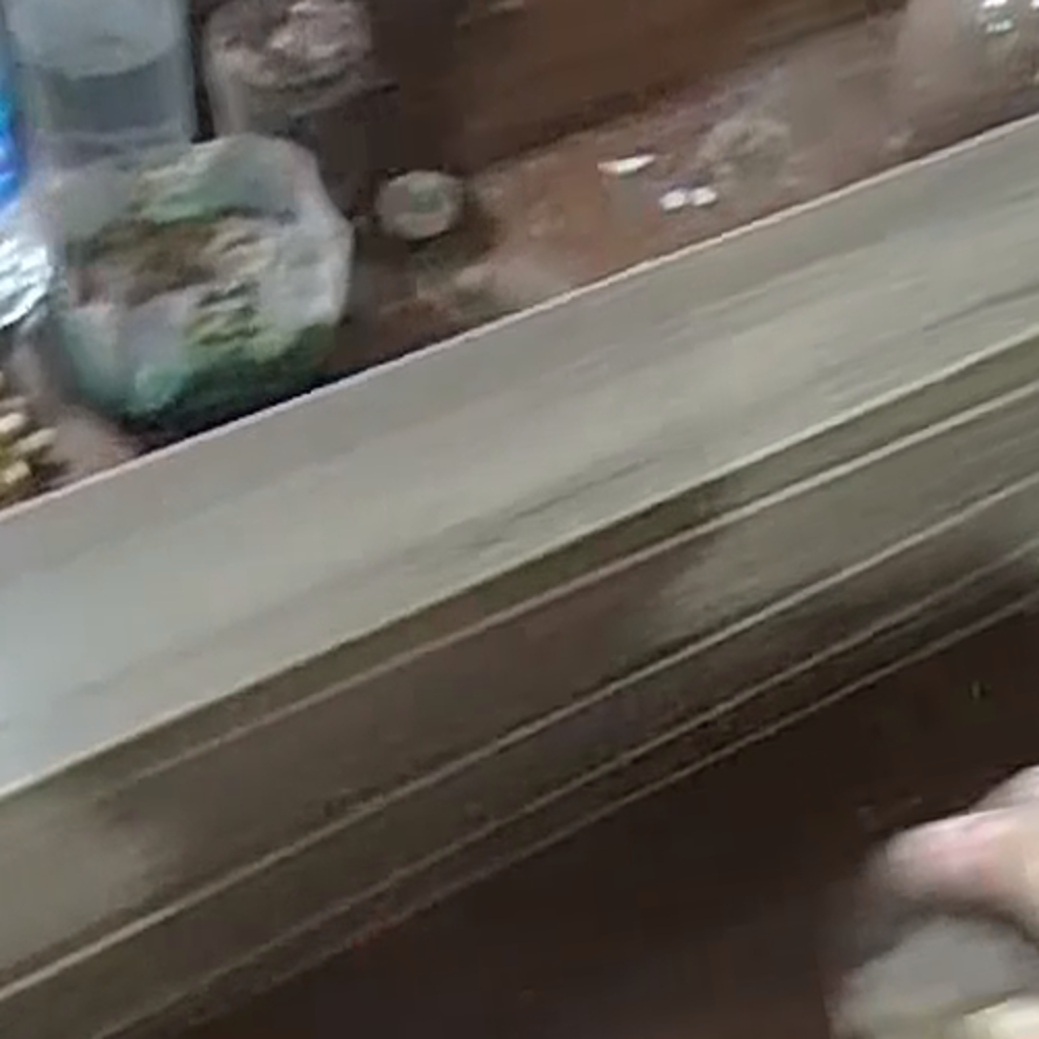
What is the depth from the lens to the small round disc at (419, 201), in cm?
65.8
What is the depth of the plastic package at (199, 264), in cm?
58.5
